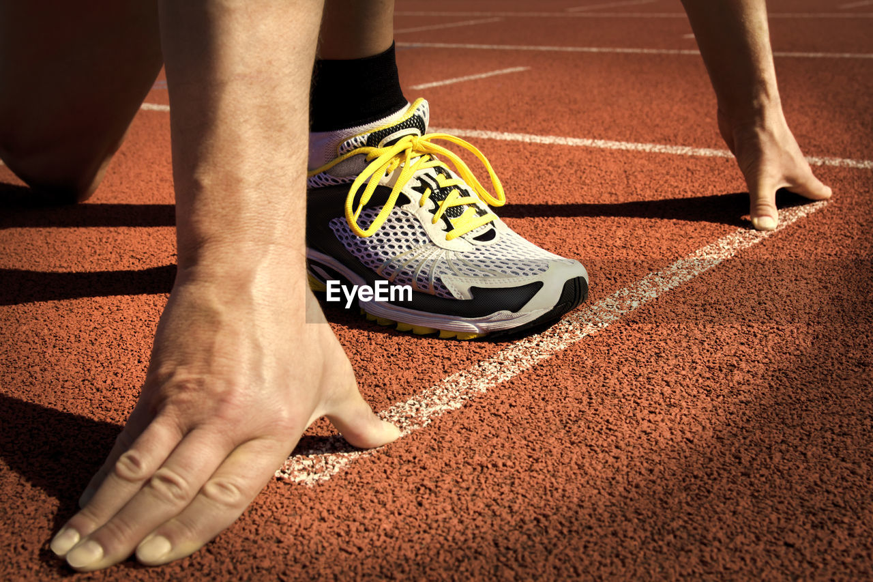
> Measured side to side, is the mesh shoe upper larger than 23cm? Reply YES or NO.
NO.
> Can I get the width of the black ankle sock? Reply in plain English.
The real width of the black ankle sock is roughly 7.0cm.
